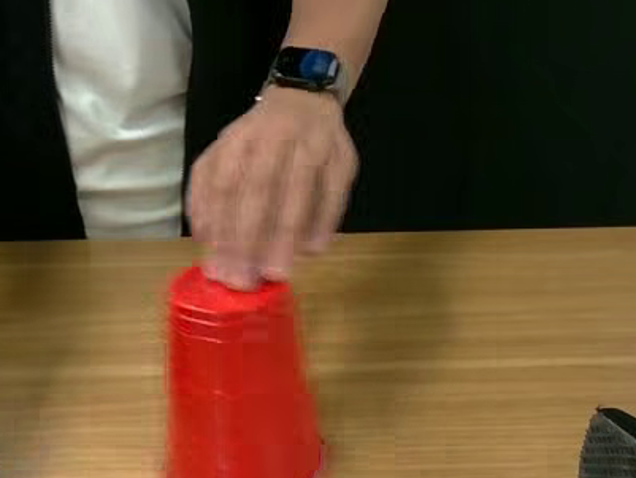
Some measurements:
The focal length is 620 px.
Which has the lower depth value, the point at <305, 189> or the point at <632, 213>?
point at <305, 189>
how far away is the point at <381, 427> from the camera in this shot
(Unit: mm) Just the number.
379
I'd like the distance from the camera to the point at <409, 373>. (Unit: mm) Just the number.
428
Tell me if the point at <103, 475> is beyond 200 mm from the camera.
yep
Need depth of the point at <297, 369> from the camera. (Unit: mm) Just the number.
314
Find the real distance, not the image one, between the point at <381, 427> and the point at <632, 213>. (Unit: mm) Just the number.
847
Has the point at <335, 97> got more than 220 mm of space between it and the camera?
yep
